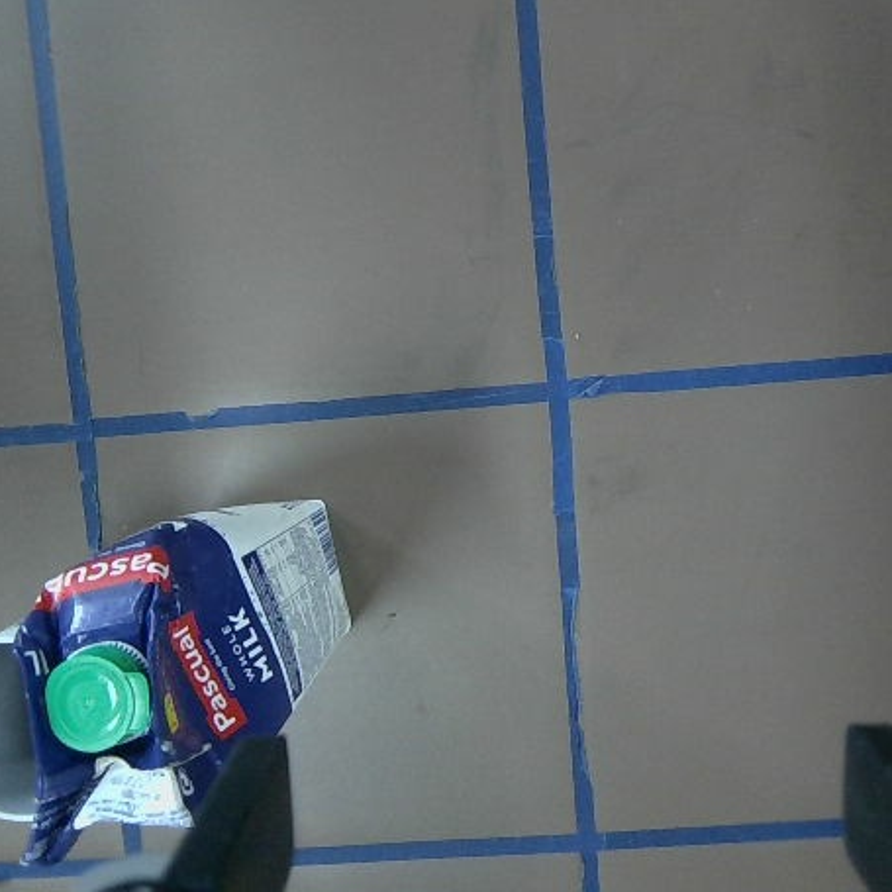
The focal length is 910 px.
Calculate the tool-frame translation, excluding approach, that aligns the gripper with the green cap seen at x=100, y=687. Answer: 12.9 centimeters left; 3.1 centimeters down
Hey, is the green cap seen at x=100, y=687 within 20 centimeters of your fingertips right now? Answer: Yes
